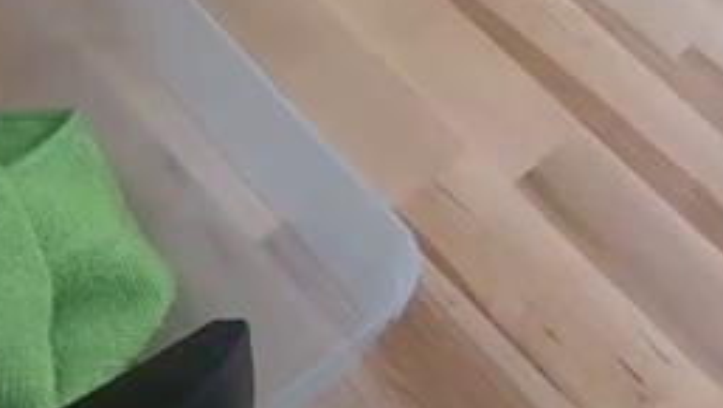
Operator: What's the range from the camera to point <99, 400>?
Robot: 85 mm
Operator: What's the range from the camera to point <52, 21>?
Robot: 359 mm
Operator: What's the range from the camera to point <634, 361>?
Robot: 328 mm
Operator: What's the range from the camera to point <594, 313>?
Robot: 335 mm
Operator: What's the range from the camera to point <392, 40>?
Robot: 380 mm
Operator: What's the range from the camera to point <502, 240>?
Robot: 344 mm
